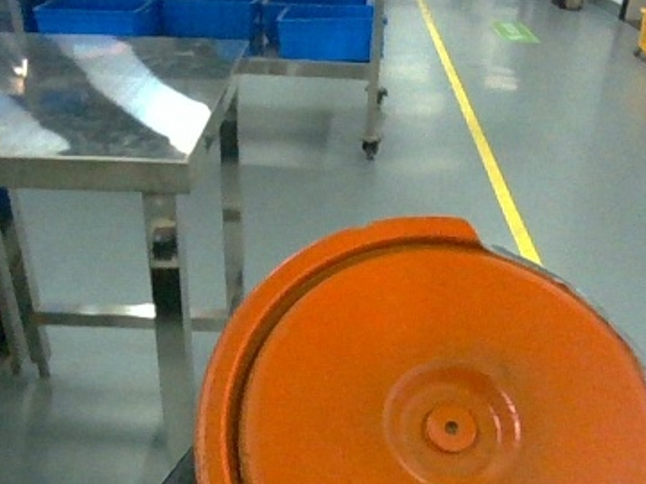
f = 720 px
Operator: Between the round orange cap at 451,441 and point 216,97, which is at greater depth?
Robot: point 216,97
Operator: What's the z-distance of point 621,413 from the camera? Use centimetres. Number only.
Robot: 6.7
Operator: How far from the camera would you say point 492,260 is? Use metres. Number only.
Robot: 0.071
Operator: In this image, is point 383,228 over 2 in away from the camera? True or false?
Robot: True
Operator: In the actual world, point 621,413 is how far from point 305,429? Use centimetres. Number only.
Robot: 2.9
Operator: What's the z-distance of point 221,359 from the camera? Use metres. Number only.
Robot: 0.068
